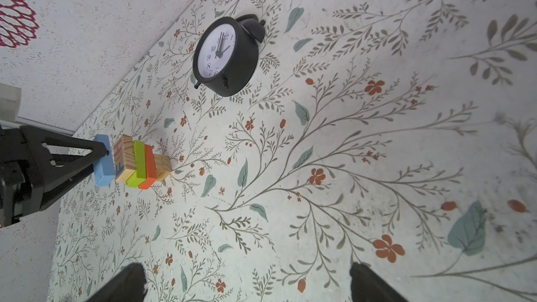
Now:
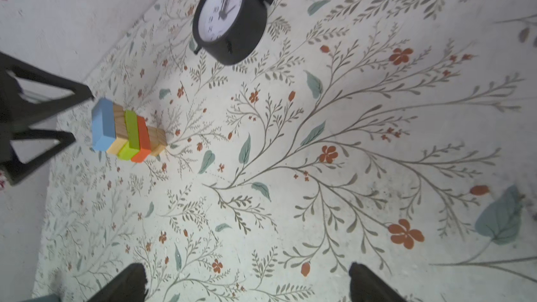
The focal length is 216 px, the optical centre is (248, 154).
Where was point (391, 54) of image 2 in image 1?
[366, 86]
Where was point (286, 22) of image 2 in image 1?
[275, 58]
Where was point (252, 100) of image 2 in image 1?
[248, 127]
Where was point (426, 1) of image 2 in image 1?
[392, 39]
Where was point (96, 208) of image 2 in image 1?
[105, 232]
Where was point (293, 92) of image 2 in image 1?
[284, 120]
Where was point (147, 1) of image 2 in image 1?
[152, 38]
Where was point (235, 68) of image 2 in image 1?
[231, 98]
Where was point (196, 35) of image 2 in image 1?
[196, 71]
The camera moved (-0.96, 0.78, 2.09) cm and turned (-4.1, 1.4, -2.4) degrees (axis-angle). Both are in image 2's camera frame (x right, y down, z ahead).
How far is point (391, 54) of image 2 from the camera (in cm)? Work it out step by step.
Match in image 1: (366, 86)
Lens distortion: small, but non-square pixels can throw off triangulation
Depth ≈ 17.4 cm
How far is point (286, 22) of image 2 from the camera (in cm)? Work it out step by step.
Match in image 1: (275, 58)
Lens distortion: small, but non-square pixels can throw off triangulation
Depth ≈ 23.9 cm
